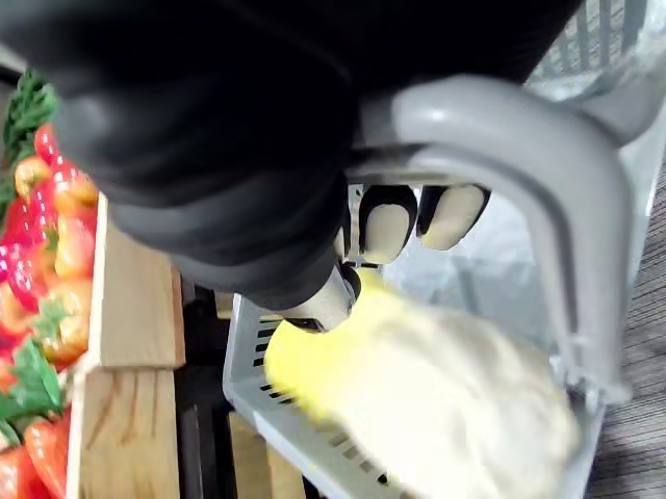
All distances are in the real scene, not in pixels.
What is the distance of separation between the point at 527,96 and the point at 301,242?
0.046 metres

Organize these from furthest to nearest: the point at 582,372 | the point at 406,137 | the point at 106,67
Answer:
the point at 582,372
the point at 406,137
the point at 106,67

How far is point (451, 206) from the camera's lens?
0.331 feet

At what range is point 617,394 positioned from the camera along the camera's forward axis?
92 mm

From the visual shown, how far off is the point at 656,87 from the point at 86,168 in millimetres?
99

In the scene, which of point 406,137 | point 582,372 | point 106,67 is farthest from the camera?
point 582,372

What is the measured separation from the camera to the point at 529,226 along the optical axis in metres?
0.062

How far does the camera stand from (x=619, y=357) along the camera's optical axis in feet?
0.256

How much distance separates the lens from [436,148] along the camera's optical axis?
0.058 meters

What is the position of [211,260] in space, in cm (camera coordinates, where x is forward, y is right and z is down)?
(6.2, -2.2, 0.0)

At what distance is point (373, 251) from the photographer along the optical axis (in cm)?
11.3

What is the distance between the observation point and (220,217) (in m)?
0.053

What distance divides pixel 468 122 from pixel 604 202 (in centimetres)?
2.6

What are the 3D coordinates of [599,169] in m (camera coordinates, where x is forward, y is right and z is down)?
(0.049, 0.043, -0.014)

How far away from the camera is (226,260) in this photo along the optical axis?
62 mm

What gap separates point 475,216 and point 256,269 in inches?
3.05

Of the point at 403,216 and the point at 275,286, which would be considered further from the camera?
the point at 403,216

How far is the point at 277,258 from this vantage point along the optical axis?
0.066 m

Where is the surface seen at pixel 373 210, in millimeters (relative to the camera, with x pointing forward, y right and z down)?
(99, 15, -16)

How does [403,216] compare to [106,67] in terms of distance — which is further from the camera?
[403,216]

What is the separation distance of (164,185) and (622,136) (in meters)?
0.074

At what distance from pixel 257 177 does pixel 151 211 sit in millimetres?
19
